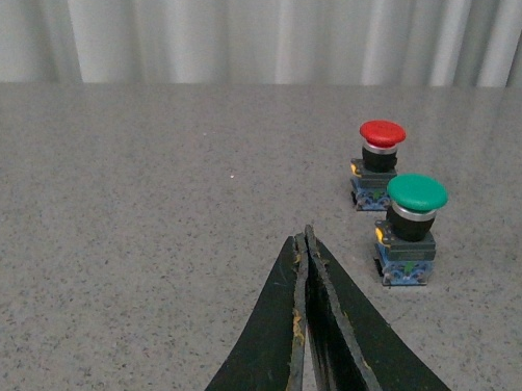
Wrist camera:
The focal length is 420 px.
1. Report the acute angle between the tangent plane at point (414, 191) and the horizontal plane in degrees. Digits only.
4
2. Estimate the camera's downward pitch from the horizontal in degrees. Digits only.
34
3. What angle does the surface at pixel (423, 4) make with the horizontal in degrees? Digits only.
89
